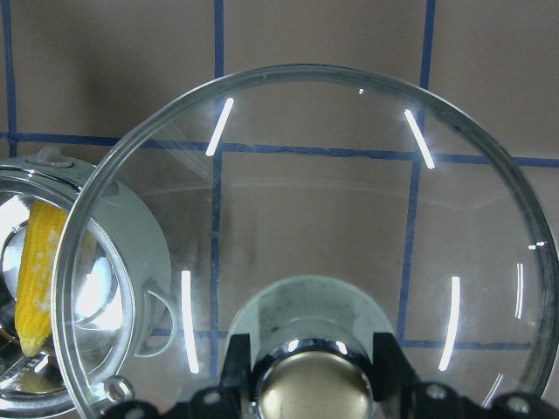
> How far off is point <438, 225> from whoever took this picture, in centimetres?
approximately 49.1 centimetres
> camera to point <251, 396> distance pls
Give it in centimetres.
approximately 13.8 centimetres
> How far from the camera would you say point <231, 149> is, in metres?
approximately 0.474 metres
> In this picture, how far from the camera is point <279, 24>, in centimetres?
approximately 45.2 centimetres
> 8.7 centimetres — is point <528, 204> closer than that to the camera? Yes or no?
no
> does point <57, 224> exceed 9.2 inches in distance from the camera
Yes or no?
yes
